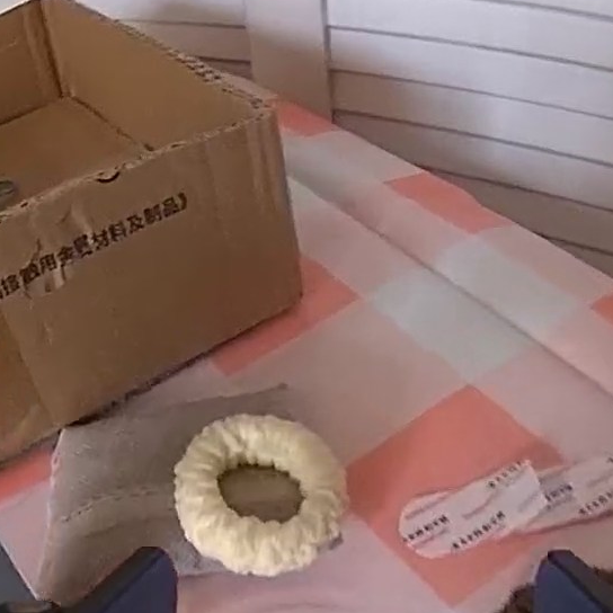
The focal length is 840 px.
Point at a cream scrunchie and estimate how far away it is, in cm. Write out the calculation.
Position in the image: (251, 547)
Endpoints: (175, 495), (345, 495)
Apparent size = 345 − 175 = 170 px
Physical size ≈ 4.2 cm
Distance from the camera = focal length × physical size / apparent size = 840 × 4.2 / 170 = 20.8 cm
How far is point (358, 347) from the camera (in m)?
0.275
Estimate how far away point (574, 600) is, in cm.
11.7
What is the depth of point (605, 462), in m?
0.231
